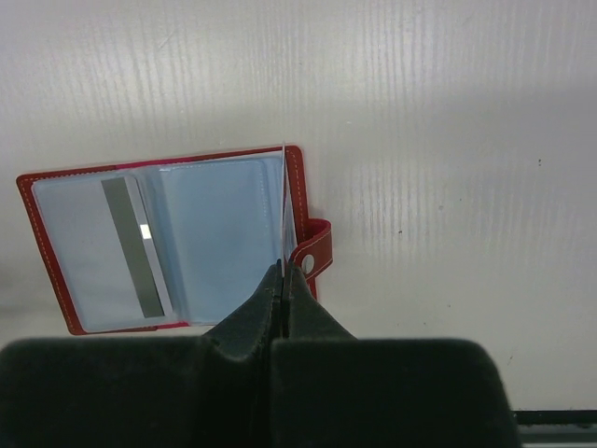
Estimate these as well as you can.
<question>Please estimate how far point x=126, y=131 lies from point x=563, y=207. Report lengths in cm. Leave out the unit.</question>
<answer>24.4</answer>
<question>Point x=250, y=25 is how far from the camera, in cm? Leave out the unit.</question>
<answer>17.7</answer>
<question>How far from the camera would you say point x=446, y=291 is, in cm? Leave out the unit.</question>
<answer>22.0</answer>
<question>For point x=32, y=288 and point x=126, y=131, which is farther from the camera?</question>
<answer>point x=32, y=288</answer>
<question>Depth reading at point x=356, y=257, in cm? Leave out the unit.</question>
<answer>21.4</answer>
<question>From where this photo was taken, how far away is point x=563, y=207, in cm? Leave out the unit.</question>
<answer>20.3</answer>
